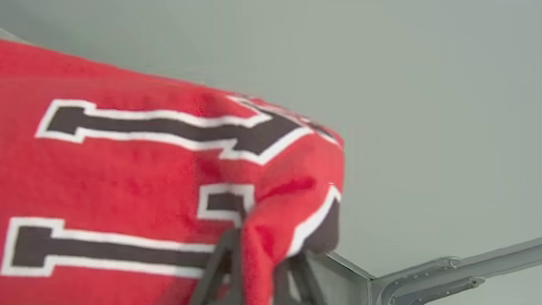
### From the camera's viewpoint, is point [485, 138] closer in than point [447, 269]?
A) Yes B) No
A

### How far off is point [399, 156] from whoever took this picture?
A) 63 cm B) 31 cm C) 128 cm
A

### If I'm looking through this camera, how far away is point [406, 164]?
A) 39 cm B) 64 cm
B

